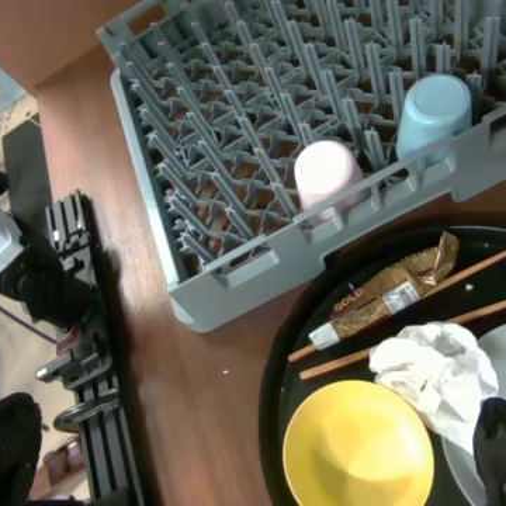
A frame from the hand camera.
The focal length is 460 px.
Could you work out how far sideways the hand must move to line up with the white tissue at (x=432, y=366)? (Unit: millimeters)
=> 143mm right
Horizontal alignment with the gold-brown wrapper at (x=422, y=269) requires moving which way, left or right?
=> right
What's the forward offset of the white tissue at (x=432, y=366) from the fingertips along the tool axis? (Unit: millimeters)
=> ~228mm
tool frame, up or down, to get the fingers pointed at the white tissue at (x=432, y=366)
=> down
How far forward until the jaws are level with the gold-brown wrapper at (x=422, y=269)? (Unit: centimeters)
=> ~32.3cm
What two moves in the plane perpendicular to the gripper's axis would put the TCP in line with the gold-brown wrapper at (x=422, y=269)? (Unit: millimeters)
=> 159mm right, 126mm down
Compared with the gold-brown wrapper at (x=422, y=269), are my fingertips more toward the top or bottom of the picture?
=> bottom
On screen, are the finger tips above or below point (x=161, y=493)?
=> above
